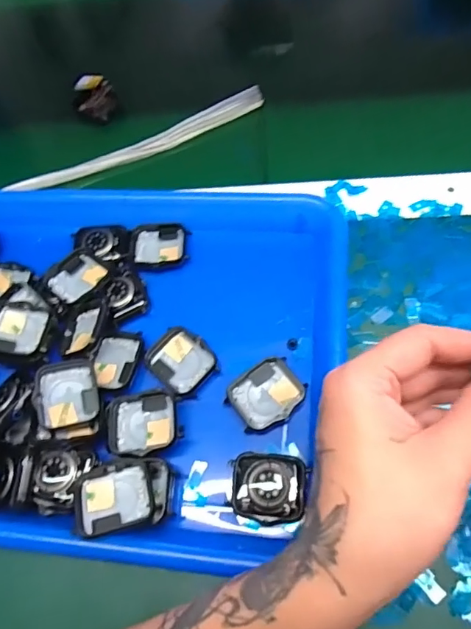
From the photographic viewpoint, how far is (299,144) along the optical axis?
1.156 metres

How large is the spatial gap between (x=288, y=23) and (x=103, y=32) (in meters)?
1.267

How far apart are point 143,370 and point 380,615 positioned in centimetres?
19.9

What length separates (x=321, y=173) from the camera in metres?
1.160

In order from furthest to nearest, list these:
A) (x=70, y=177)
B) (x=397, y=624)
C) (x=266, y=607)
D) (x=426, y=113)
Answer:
(x=426, y=113)
(x=70, y=177)
(x=397, y=624)
(x=266, y=607)

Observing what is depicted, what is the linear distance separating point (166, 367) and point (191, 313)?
4.4 cm

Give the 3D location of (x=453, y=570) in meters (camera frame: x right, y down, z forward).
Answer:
(0.120, 0.141, 0.261)

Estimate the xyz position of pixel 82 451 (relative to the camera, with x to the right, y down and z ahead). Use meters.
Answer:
(-0.094, 0.084, 0.292)

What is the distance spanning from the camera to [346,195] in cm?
37.9

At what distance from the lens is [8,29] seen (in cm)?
175.9

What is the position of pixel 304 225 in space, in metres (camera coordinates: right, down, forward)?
(0.051, -0.065, 0.349)

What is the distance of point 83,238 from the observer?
0.368 m

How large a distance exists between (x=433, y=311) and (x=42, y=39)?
2126mm

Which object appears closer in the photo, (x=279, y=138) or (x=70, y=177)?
(x=70, y=177)

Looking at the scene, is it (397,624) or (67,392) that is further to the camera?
(67,392)

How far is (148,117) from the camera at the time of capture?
211.6cm

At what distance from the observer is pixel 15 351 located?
0.325 meters

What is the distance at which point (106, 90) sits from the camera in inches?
17.85

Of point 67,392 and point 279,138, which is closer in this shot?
point 67,392

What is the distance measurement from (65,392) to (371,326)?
0.683ft

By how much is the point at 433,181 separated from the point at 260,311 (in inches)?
6.94

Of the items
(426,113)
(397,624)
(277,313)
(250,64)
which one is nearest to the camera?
(397,624)

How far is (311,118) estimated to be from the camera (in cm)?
111.1
